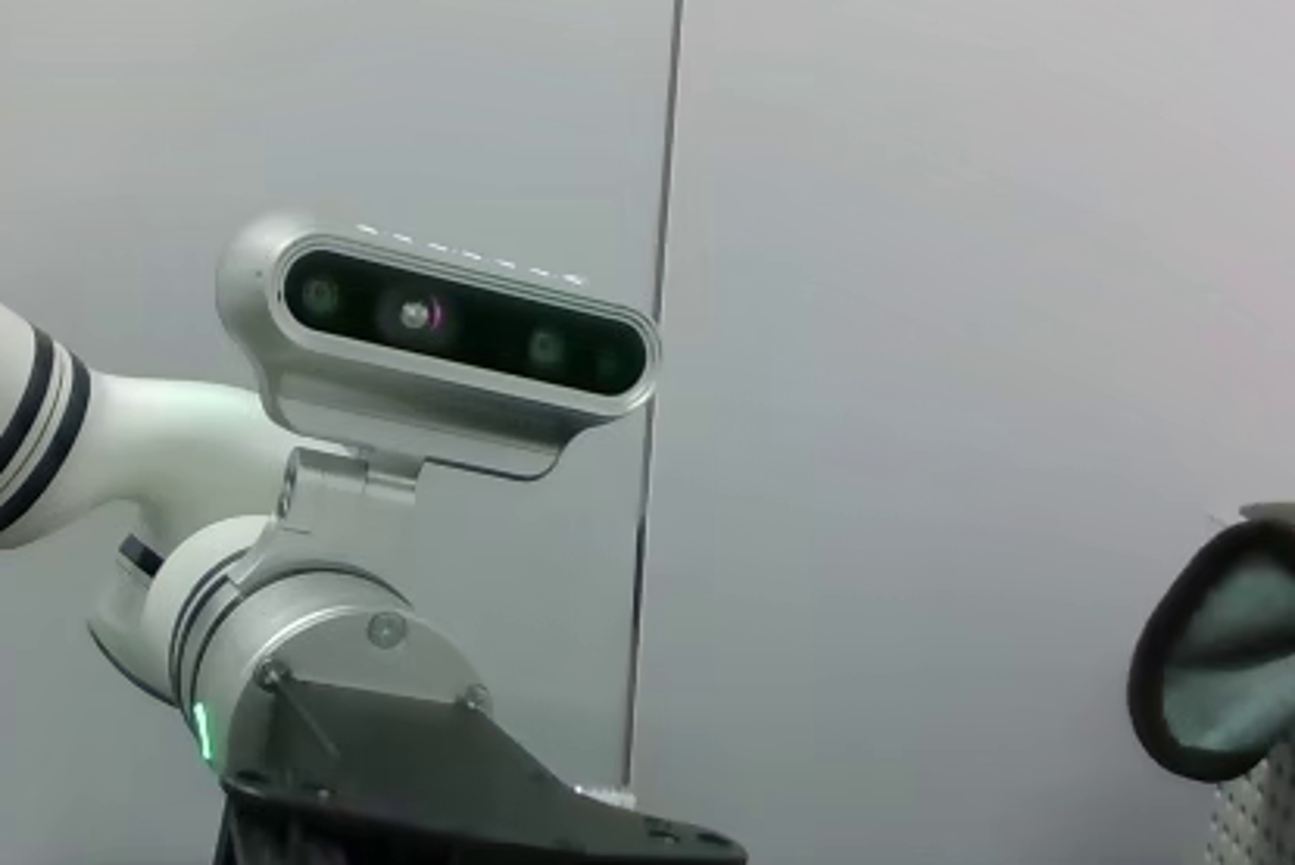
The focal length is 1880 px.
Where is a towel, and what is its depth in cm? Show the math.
Location: (1255, 647)
Edges: (1260, 515), (1285, 735)
Apparent span = √((1285 - 1260)² + (735 - 515)²) = 221 px
True span ≈ 6.1 cm
Distance = focal length · true span / apparent span = 1880 · 6.1 / 221 = 51.9 cm
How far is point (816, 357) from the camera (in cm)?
74.5
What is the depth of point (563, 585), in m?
0.77
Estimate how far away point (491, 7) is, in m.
0.70
